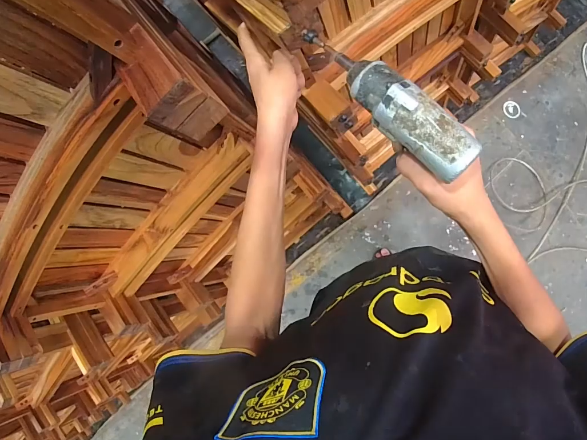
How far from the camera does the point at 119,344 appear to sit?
97.8 centimetres

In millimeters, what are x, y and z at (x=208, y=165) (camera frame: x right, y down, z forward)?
(-150, -96, 598)

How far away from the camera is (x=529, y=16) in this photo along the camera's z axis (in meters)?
0.929

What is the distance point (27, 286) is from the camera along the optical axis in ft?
1.281

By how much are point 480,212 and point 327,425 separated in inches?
9.36

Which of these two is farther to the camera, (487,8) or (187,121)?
(487,8)

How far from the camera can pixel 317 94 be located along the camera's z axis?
1.769 ft

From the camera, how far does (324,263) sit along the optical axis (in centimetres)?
144.8

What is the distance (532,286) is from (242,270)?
1.051 ft

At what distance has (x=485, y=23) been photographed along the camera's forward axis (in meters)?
0.803

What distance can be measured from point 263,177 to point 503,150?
1.273 meters

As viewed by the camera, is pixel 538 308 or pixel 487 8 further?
pixel 487 8

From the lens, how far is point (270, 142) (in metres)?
0.387

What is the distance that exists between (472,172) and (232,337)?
297 mm

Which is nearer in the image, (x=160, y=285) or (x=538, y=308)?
(x=538, y=308)

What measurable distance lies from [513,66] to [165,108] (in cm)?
154.7

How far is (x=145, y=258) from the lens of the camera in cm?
63.1

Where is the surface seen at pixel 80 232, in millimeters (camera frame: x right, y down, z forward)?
(-347, 14, 492)

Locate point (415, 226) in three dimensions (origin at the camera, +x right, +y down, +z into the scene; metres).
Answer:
(0.487, 0.022, 1.352)

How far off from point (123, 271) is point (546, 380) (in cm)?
69.5

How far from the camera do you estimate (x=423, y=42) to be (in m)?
0.742
